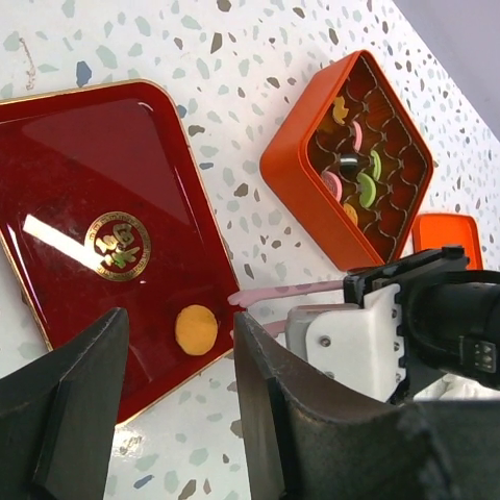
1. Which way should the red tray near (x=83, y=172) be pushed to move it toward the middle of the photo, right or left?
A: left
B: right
B
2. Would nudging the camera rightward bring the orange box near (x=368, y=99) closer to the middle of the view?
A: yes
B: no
A
